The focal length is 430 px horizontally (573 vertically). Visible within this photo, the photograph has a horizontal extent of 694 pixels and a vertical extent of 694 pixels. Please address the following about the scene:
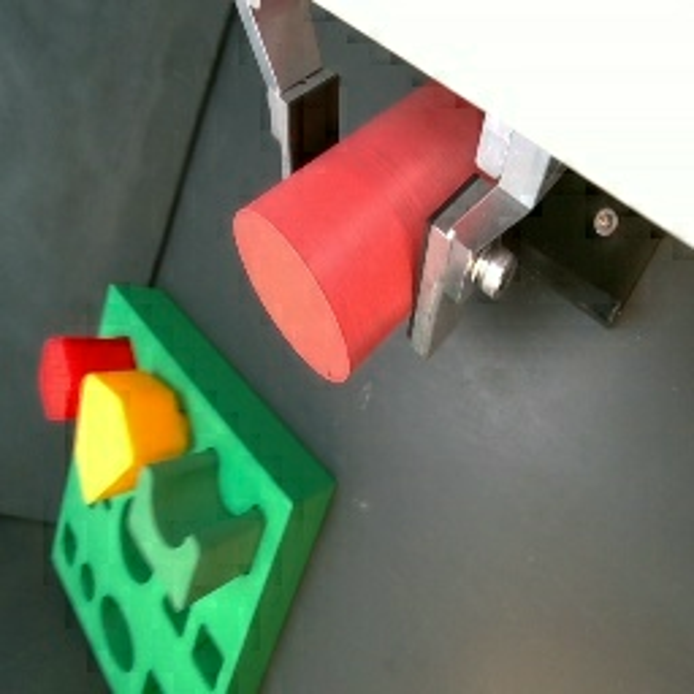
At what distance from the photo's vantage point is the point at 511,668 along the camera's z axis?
0.23 meters

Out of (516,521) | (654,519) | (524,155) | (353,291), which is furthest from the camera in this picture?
(516,521)

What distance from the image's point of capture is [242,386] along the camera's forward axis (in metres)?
0.33

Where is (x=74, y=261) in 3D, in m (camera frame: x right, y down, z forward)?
(-0.241, -0.061, 0.383)

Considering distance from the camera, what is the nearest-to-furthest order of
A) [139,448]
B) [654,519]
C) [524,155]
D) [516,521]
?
[524,155] → [654,519] → [516,521] → [139,448]

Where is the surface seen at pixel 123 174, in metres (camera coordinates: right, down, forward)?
(-0.188, -0.115, 0.367)

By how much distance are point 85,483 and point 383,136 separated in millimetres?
267

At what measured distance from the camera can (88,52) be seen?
333mm

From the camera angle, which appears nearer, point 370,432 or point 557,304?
point 557,304

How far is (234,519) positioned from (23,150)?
298 millimetres

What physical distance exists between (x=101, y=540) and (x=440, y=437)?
306mm

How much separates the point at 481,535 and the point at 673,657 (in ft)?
0.30

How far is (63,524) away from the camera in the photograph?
0.41 m

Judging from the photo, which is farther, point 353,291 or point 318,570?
point 318,570

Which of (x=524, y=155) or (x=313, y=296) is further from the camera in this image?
(x=313, y=296)

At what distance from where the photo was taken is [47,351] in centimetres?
31.6

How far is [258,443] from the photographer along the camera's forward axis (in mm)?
286

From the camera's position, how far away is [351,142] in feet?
0.48

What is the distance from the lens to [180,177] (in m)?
0.38

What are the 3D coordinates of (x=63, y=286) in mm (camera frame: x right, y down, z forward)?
(-254, -45, 389)

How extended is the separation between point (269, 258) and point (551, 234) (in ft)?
0.50

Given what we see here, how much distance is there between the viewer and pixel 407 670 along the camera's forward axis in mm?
267

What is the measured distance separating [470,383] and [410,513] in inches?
2.86
